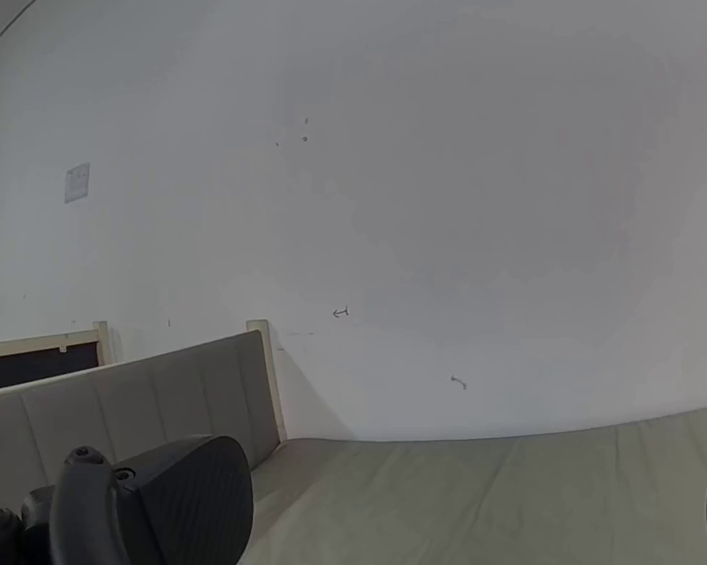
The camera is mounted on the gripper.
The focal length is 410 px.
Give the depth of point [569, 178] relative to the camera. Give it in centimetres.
98.9 cm
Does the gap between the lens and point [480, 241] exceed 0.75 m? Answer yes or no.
Yes
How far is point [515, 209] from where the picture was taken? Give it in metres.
1.049 m
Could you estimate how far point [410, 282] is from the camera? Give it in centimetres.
116.6 cm
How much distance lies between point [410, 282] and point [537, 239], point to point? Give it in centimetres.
37.8 cm
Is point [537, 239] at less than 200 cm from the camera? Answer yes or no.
Yes
